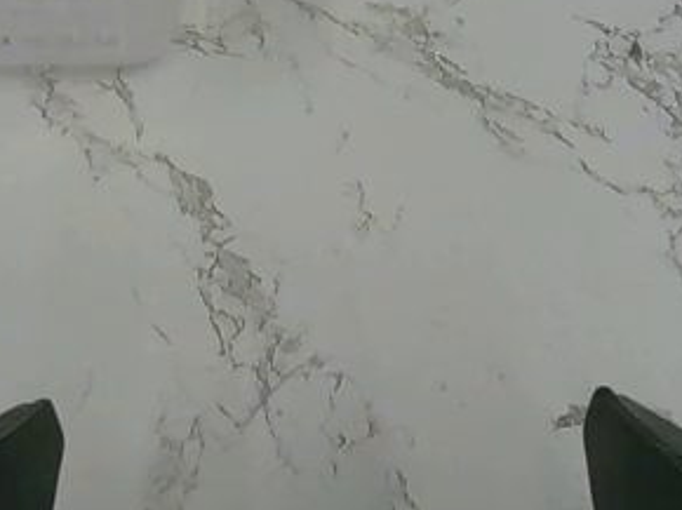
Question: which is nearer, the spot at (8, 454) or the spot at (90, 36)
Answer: The spot at (8, 454).

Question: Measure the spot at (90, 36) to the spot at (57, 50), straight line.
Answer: 1.4 cm.

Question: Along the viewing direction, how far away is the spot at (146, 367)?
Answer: 23.7 cm.

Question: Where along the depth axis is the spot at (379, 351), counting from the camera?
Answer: 24.3 cm.

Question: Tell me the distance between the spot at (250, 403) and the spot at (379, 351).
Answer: 3.7 cm.

